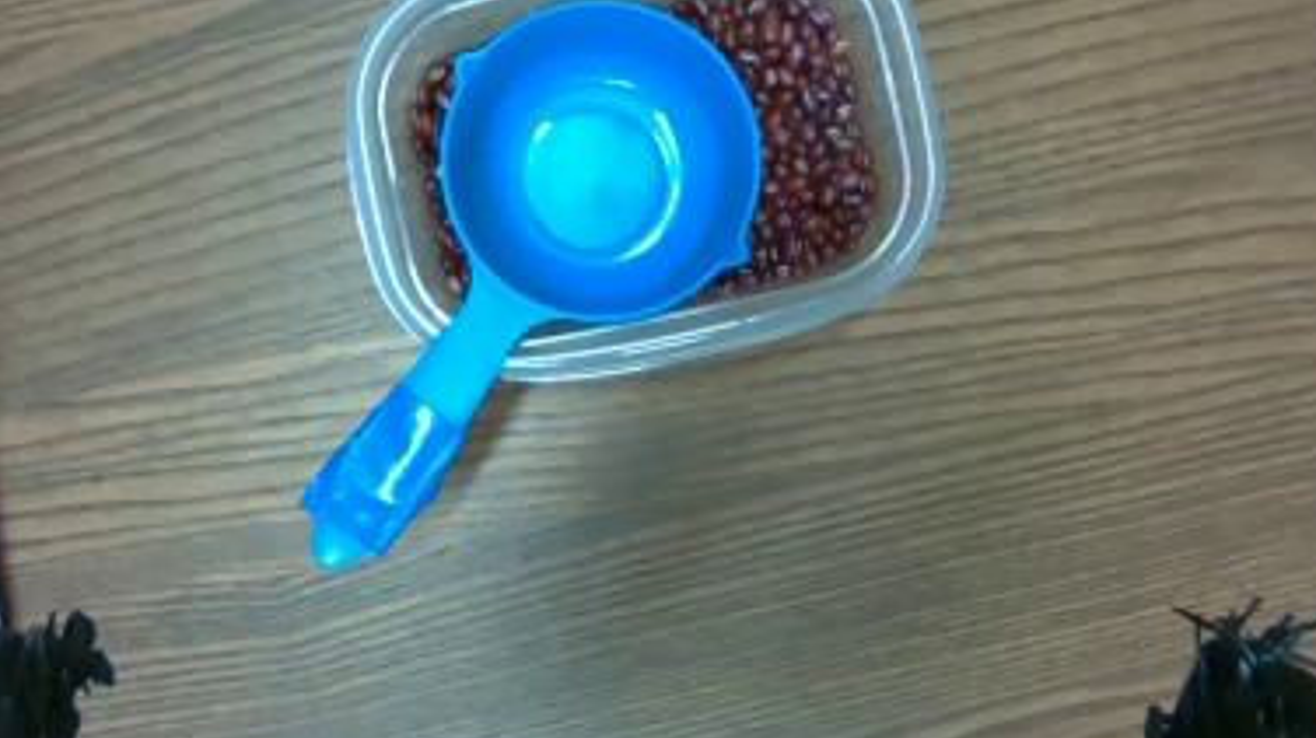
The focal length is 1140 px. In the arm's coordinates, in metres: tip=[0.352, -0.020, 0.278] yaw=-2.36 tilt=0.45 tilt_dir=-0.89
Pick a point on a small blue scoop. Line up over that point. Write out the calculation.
Small blue scoop: at (596, 148)
Going straight down, the gripper lands at: (593, 405)
Error right in the image: about 0.000 m
Error up in the image: about 0.080 m
Image right, in the arm's axes = (cos(yaw), sin(yaw)) = (cos(-2.36), sin(-2.36)) = (-0.710, -0.704)
Image up, in the arm's axes = (-sin(yaw), cos(yaw)) = (0.704, -0.710)
Move = error right * image right + error up * image up = 0.000 * (-0.710, -0.704) + 0.080 * (0.704, -0.710) = (0.056, -0.057) m
New position = tip + move = (0.352, -0.020) + (0.056, -0.057) = (0.408, -0.077) m
Length of the move = sqrt(0.056^2 + (-0.057)^2) = 0.080 m
Lined up before the move (within 0.02 m)? 0.080 >= 0.02, so no
